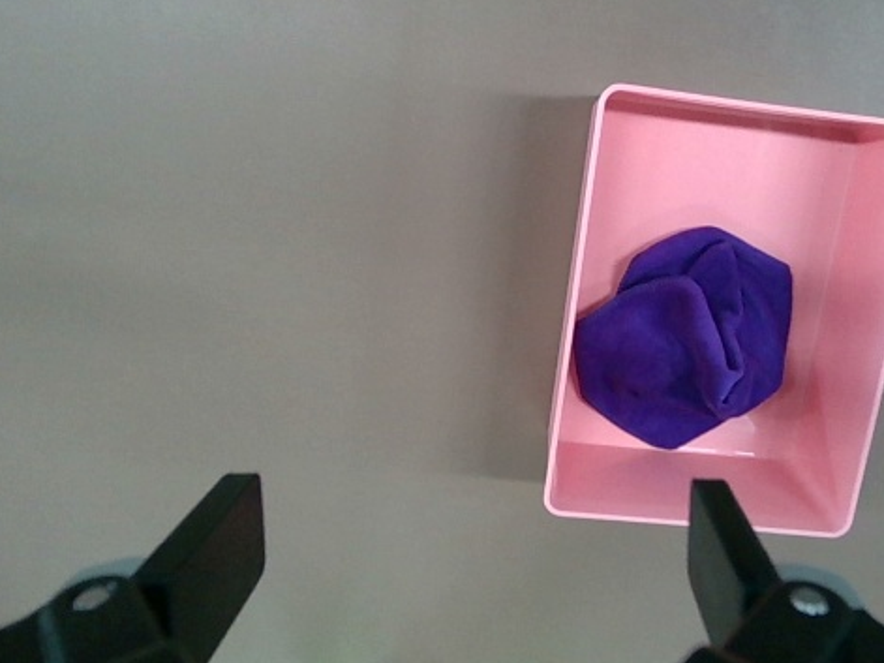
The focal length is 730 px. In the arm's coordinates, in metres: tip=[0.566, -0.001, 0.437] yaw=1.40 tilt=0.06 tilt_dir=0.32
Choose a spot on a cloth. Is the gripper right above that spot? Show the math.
Cloth: at (689, 337)
Where the gripper would land: (497, 211)
Offset right in the image ~ 0.152 m
Offset up in the image ~ -0.099 m
Image right, in the arm's axes = (cos(yaw), sin(yaw)) = (cos(1.40), sin(1.40)) = (0.170, 0.985)
Image up, in the arm's axes = (-sin(yaw), cos(yaw)) = (-0.985, 0.170)
Move = offset right * image right + offset up * image up = 0.152 * (0.170, 0.985) + (-0.099) * (-0.985, 0.170) = (0.123, 0.133) m
Goal = tip + move = (0.566, -0.001) + (0.123, 0.133) = (0.689, 0.132) m
Distance to move = sqrt(0.123**2 + 0.133**2) = 0.181 m
Lined up (within 0.02 m)? 0.181 >= 0.02, so no
